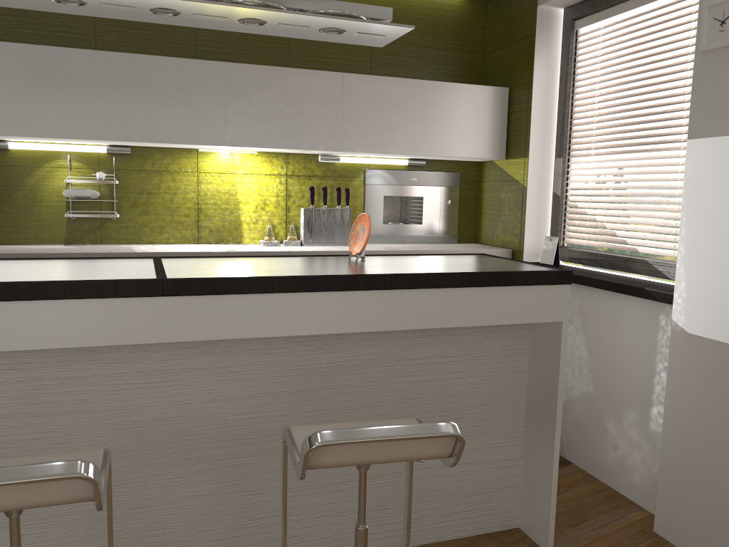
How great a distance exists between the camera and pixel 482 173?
420 cm

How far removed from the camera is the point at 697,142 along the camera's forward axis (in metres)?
2.45

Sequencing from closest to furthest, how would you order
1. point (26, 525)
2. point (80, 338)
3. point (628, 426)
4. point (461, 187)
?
point (80, 338) → point (26, 525) → point (628, 426) → point (461, 187)

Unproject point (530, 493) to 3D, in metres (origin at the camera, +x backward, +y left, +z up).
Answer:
(-2.62, -0.69, -0.91)

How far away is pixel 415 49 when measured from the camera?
3.97 metres

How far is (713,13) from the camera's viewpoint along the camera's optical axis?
2348 millimetres

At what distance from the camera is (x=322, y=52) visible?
12.4 feet

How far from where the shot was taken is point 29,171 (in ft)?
11.0

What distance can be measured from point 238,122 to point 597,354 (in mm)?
2204

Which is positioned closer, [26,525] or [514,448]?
[26,525]

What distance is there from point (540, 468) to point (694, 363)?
730 mm

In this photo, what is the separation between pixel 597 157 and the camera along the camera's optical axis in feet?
36.8

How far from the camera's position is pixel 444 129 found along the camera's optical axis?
3.74 m

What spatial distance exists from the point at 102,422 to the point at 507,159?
2.80 meters

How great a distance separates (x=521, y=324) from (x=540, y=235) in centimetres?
136

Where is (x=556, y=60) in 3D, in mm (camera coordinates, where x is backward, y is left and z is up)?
(-3678, -1118, 1238)

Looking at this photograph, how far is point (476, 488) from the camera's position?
8.54ft

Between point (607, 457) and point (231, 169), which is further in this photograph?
point (231, 169)

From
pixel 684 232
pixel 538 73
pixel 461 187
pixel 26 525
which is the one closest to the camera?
pixel 26 525

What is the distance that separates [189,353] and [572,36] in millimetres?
2779

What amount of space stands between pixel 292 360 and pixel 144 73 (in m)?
1.80

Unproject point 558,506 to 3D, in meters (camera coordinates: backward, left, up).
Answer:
(-2.90, -0.89, -1.07)

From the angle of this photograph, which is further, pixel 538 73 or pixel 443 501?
pixel 538 73
